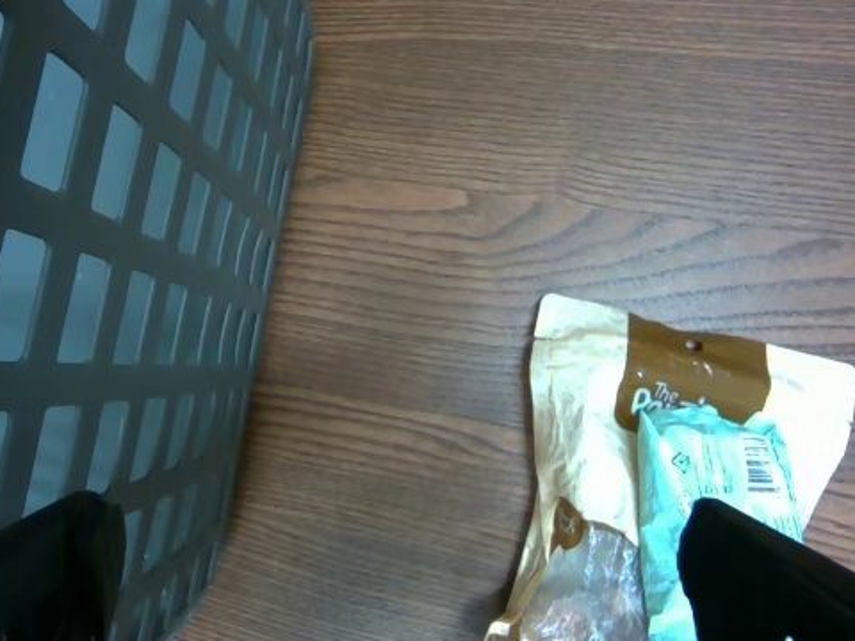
Q: Are the gripper's fingertips right or left of the tan snack bag at x=620, y=365 from this viewpoint?
A: left
Q: What sideways direction in this view does the teal packet at x=711, y=456 need to be moved for it to be in line with the gripper?
A: left
Q: would the gripper's fingertips end up short of the teal packet at x=711, y=456 after going 200 mm forward? Answer yes or no.
A: no
